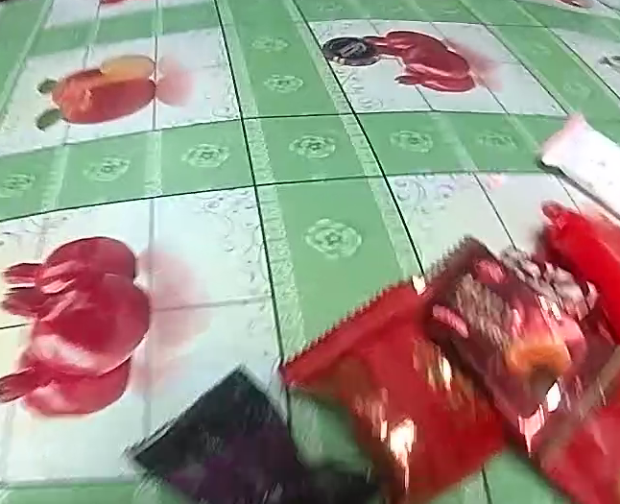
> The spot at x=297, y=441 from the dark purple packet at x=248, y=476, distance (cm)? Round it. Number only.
3
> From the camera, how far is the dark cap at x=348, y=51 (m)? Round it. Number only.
0.37
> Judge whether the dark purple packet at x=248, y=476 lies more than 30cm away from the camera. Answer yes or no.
no
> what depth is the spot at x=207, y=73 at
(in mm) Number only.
350
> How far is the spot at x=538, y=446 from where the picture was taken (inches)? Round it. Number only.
6
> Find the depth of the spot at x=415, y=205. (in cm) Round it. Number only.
26
